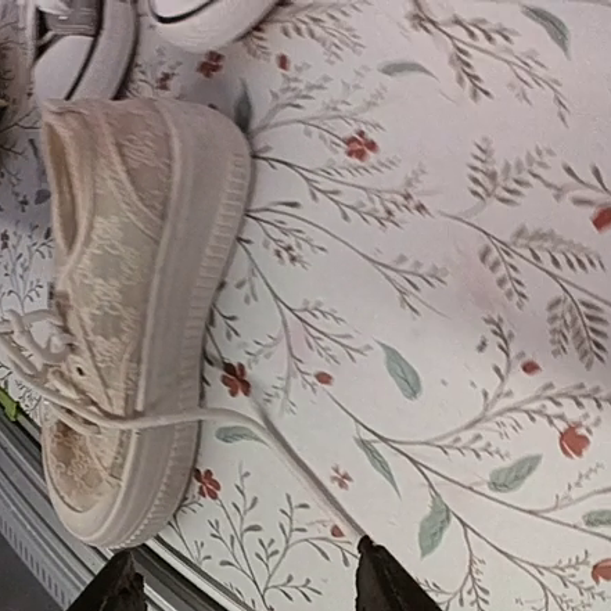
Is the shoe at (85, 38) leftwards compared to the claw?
yes
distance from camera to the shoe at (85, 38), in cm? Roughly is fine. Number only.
24
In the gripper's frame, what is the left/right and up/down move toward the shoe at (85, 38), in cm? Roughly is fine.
left 10, then up 15
